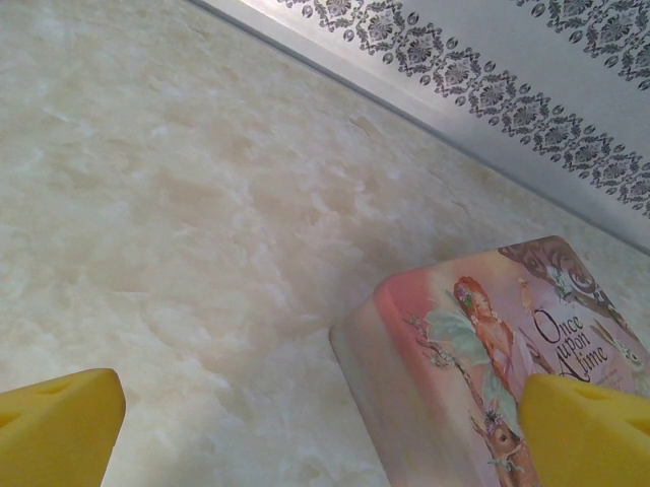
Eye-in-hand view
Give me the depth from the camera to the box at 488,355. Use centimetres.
I'd estimate 25.6 centimetres.
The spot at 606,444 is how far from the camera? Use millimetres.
Depth: 68 millimetres.
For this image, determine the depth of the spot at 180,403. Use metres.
Approximately 0.244 metres.
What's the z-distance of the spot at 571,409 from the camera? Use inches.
3.0 inches, roughly.
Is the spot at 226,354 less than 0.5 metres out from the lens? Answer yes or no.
Yes.
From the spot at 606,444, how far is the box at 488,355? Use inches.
It comes to 7.9 inches.
